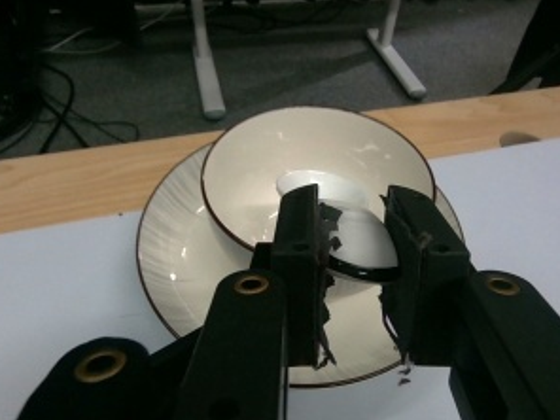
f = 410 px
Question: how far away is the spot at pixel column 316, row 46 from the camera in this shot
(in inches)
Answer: 67.4 in

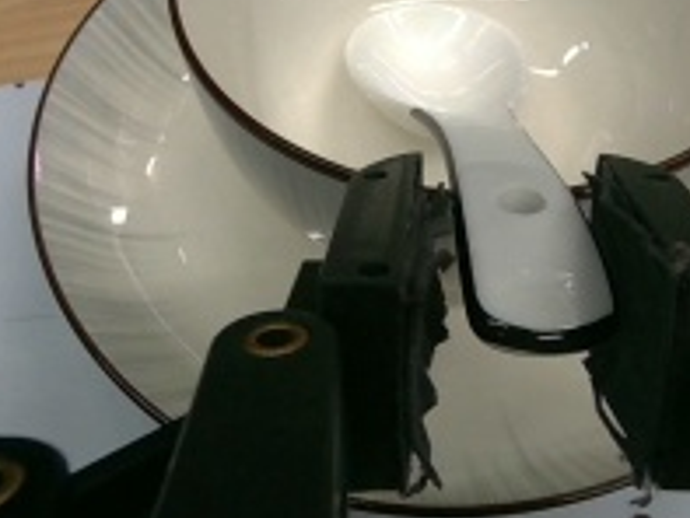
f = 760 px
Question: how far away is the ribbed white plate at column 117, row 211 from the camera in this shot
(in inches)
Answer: 6.8 in

